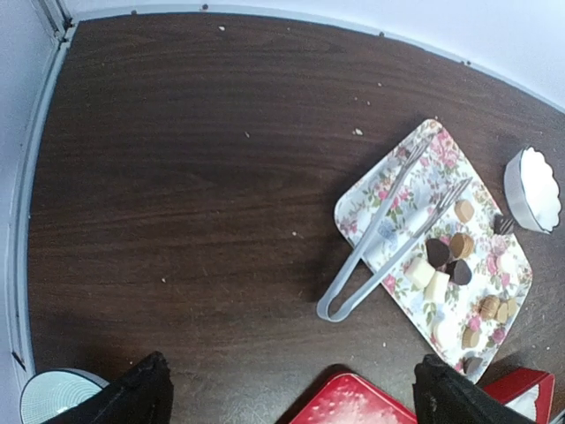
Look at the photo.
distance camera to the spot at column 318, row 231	11.5 inches
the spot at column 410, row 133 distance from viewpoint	12.8 inches
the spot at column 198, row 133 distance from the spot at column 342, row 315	8.8 inches
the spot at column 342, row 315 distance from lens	9.8 inches
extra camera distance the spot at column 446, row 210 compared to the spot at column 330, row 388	1.7 inches
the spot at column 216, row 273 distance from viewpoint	10.3 inches
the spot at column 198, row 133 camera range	11.1 inches
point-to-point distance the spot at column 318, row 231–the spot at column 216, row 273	4.2 inches
